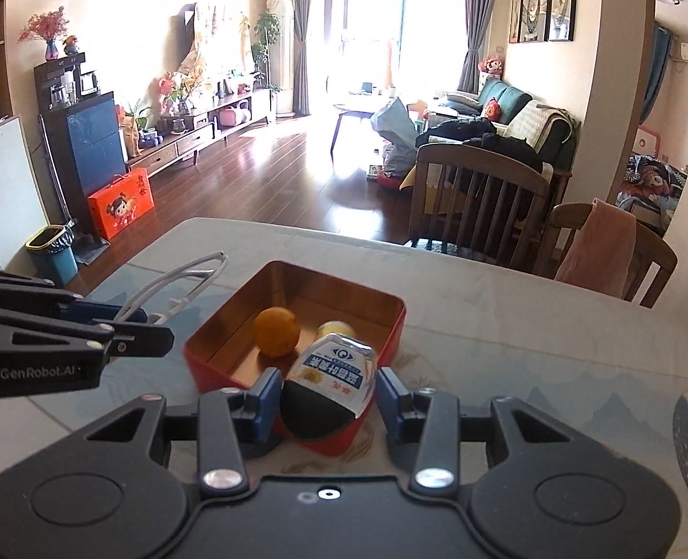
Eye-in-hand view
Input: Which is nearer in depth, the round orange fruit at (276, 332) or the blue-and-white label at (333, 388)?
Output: The blue-and-white label.
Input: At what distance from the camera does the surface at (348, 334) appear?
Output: 37.4 cm.
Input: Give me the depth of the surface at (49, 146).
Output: 152.7 cm.
